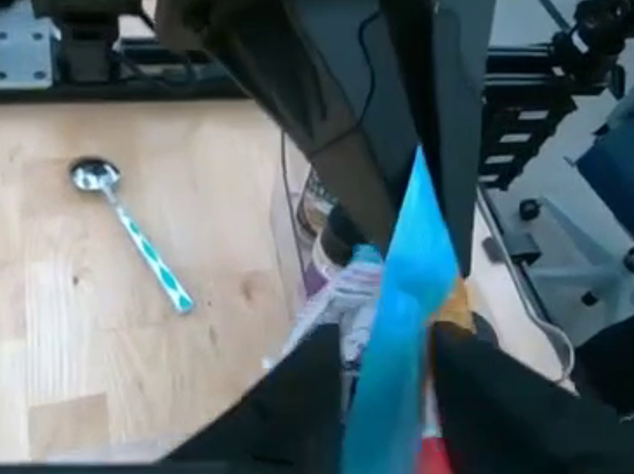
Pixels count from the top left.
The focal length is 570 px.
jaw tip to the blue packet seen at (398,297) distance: 10 millimeters
